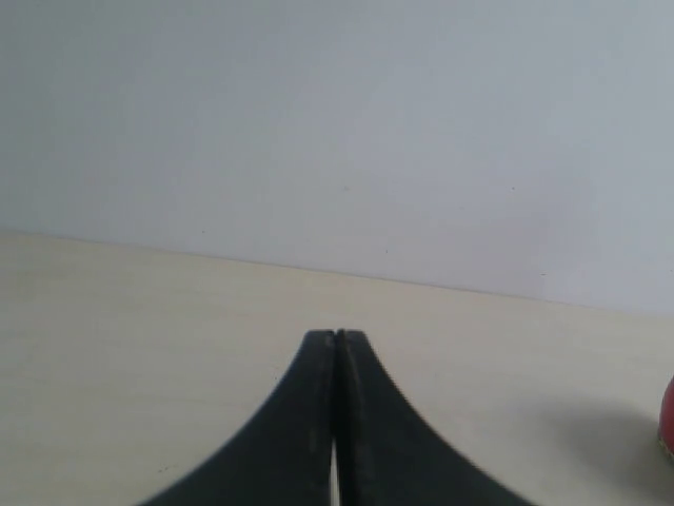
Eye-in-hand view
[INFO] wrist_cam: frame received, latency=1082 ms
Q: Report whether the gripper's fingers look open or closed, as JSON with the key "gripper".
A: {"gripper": "closed"}
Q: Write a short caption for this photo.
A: Gripper over a nearly bare surface
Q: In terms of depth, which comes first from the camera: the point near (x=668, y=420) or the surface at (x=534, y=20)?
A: The point near (x=668, y=420)
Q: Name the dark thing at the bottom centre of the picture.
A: The gripper's fingers
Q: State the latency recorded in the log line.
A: The recorded latency is 1082 ms.
